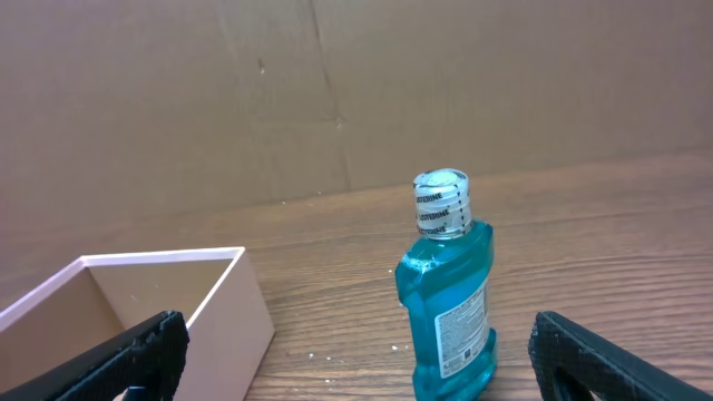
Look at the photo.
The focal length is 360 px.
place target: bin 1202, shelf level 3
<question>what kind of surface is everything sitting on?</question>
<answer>a brown wood-grain surface</answer>
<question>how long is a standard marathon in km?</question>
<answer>about 42.2 km</answer>
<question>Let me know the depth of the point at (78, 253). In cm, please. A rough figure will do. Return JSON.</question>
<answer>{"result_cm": 62}</answer>
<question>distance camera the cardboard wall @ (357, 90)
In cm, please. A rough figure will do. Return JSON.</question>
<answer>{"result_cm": 57}</answer>
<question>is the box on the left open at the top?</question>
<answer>Yes, its top is open.</answer>
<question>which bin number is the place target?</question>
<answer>bin 1202</answer>
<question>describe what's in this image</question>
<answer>A bottle of blue-green liquid stands on a wood-grain surface near an open pale box, with brown cardboard behind and dark gripper fingers at the bottom edge.</answer>
